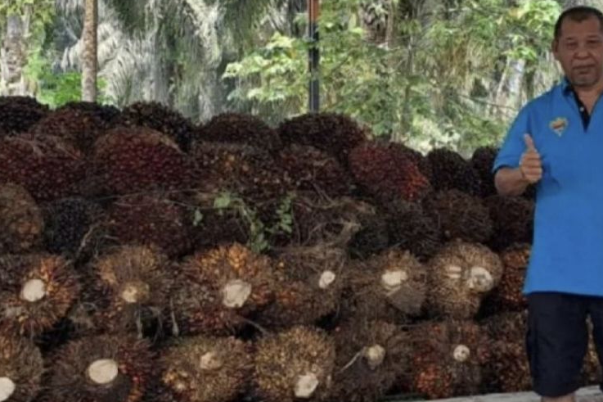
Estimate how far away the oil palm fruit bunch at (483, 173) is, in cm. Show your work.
Edges: (484, 146), (482, 196)
True span ≈ 26.9 cm
Apparent span = sqrt((484 - 482)^2 + (196 - 146)^2) = 50 px
Focal length ≈ 910 px
Distance = focal length * true span / apparent span = 910 * 26.9 / 50 = 489.6 cm
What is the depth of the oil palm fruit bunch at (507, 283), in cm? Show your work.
Edges: (509, 247), (503, 312)
True span ≈ 30.0 cm
Apparent span = sqrt((509 - 503)^2 + (312 - 247)^2) = 65 px
Distance = focal length * true span / apparent span = 910 * 30.0 / 65 = 420.0 cm
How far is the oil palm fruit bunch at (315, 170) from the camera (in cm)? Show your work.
Edges: (278, 161), (351, 179)
True span ≈ 33.4 cm
Apparent span = sqrt((351 - 278)^2 + (179 - 161)^2) = 75 px
Distance = focal length * true span / apparent span = 910 * 33.4 / 75 = 405.3 cm
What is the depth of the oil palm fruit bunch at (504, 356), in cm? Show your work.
Edges: (504, 312), (510, 392)
True span ≈ 35.5 cm
Apparent span = sqrt((510 - 504)^2 + (392 - 312)^2) = 80 px
Distance = focal length * true span / apparent span = 910 * 35.5 / 80 = 403.8 cm
